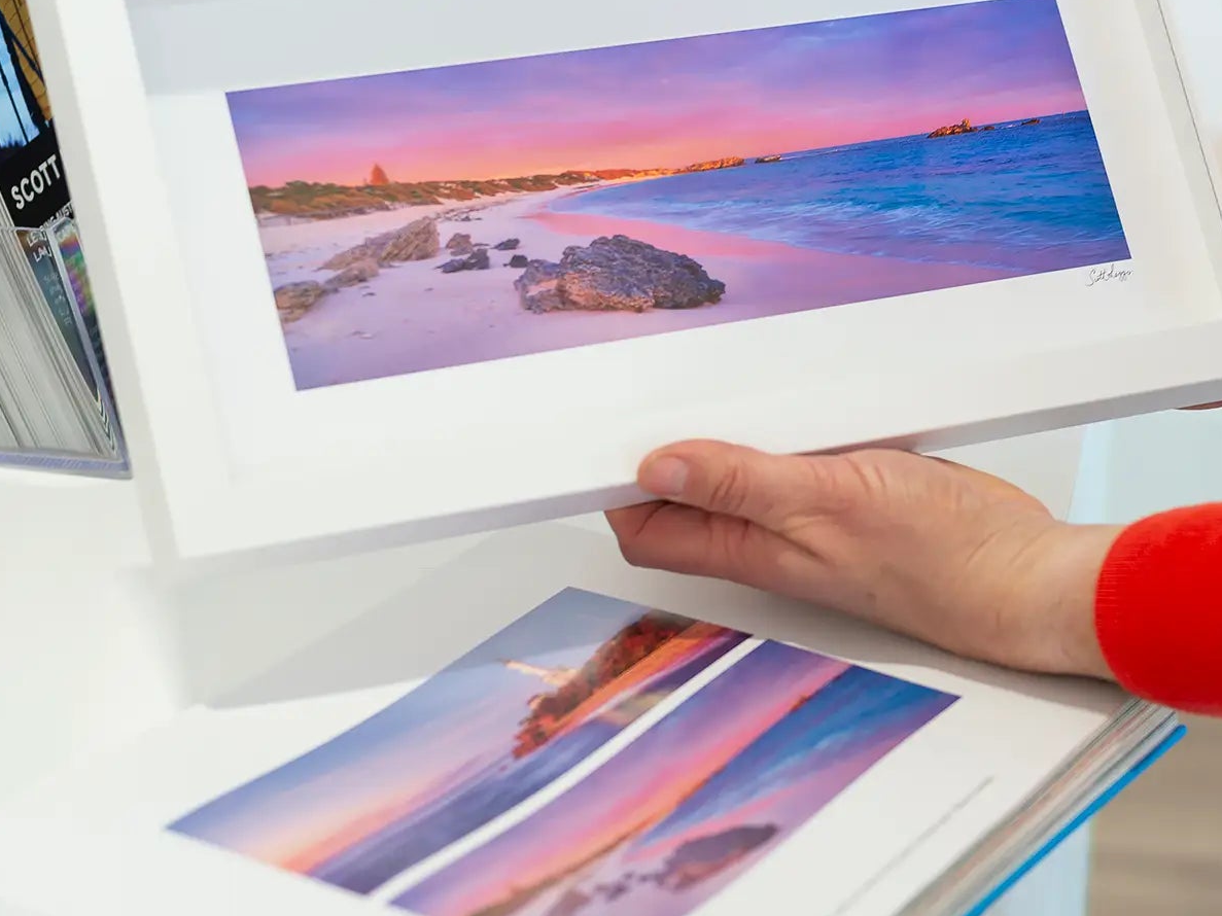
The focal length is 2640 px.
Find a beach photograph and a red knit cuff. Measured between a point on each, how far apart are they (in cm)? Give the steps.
Beach photograph: at (671, 184), depth: about 104.5 cm
Red knit cuff: at (1130, 610), depth: about 92.0 cm
Gap across the image: about 23.2 cm
Depth gap = 104.5 - 92.0 = 12.5 cm
Straight-line distance = sqrt(gap across the image^2 + depth gap^2) = sqrt(23.2^2 + 12.5^2) = 26.4 cm
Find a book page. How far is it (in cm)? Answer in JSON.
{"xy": [550, 816], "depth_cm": 86.1}
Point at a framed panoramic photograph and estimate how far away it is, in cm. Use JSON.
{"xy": [657, 174], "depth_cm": 104.5}
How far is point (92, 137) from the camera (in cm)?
93.6
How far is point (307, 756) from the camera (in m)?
0.894
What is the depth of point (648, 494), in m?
0.970
